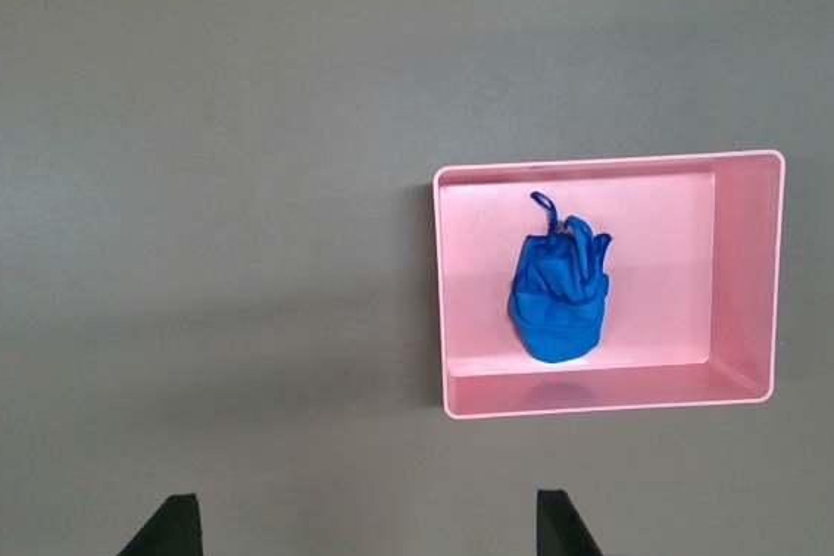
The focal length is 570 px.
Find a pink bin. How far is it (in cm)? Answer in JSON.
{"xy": [747, 278], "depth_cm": 56.9}
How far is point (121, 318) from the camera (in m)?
0.64
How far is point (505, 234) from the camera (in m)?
0.62
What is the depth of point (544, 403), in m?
0.57
